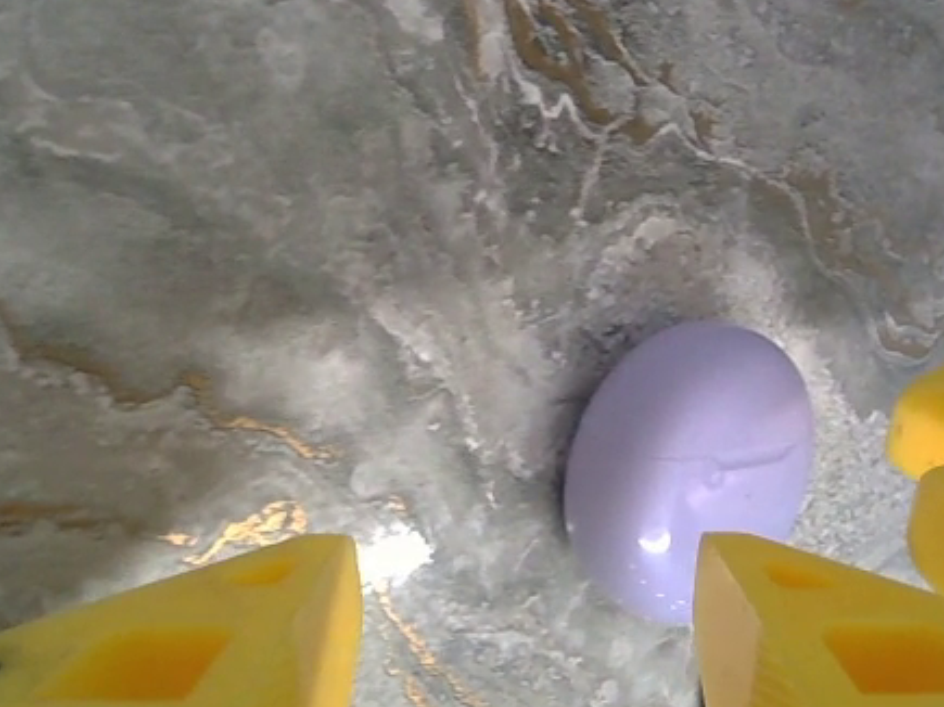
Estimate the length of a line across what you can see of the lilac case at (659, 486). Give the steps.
True span ≈ 5.0 cm
Edges: (580, 554), (797, 371)
Span in pixels = √((797 - 580)² + (554 - 371)²) = 284 px
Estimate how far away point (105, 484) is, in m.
0.098
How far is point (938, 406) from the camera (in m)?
0.131
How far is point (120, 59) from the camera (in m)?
0.091
